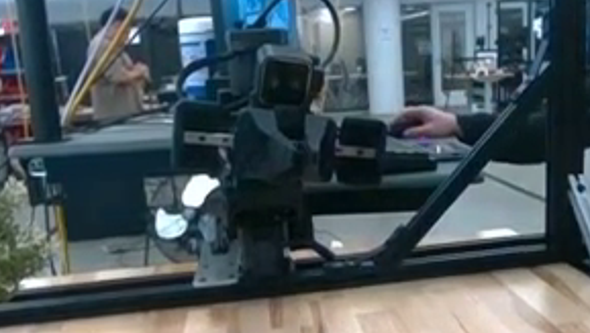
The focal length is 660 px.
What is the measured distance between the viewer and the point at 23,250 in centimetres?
46.2

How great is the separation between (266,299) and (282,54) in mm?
193

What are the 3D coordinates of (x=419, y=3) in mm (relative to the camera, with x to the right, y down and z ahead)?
(670, -854, 3583)

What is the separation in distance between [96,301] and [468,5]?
131.91 inches

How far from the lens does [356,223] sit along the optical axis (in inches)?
27.04

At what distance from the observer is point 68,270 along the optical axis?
24.99 inches

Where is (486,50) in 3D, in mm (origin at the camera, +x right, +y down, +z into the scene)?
(1042, -622, 3581)

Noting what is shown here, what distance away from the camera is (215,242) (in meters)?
0.651

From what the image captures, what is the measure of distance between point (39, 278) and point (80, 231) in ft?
0.520

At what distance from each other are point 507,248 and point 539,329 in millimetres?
166

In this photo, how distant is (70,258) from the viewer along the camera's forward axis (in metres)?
0.655

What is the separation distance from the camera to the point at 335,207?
0.758 m

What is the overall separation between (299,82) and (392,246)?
168mm

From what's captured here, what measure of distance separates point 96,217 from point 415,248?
0.376 metres

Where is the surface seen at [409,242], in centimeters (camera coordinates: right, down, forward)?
(10.4, 6.9, 58.9)

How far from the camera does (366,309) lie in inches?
19.62

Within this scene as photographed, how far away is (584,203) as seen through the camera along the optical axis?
0.599 meters

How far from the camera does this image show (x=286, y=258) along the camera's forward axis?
0.589 meters
